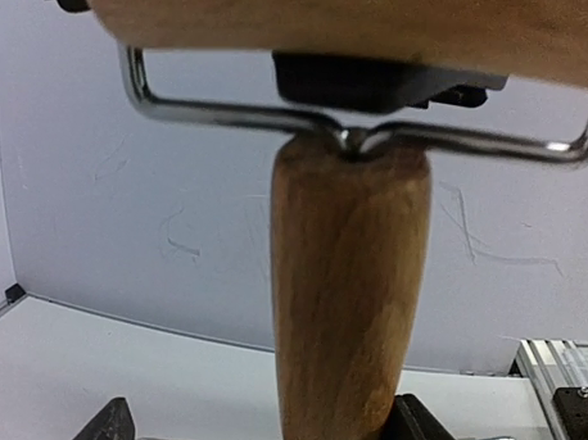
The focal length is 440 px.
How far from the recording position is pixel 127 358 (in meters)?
0.47

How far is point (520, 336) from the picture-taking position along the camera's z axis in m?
0.50

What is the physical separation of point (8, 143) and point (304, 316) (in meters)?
0.63

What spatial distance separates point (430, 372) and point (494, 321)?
0.334ft

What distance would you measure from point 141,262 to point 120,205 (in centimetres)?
7.9

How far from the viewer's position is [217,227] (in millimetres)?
513

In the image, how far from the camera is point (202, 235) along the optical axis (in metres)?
0.52

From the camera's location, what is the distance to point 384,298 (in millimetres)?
65

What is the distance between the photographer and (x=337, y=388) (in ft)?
0.24

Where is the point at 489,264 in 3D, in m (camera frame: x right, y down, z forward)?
(0.229, 0.054, 0.477)

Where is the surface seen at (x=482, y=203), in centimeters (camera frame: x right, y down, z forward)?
(20.9, -1.7, 45.7)

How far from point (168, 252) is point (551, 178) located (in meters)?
0.47

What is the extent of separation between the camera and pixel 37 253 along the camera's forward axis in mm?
574

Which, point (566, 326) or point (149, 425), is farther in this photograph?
point (566, 326)

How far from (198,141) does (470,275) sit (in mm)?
352

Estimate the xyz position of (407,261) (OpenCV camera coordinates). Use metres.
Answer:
(0.017, 0.006, 0.063)

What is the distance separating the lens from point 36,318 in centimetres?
51.8

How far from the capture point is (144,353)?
1.604ft

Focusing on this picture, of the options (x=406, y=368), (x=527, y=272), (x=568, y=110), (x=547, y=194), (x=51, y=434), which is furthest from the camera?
(x=406, y=368)

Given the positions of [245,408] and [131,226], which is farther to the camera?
[131,226]

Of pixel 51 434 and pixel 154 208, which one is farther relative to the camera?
pixel 154 208

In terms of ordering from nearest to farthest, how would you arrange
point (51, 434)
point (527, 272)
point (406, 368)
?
1. point (51, 434)
2. point (527, 272)
3. point (406, 368)

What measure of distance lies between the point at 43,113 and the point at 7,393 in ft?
1.17
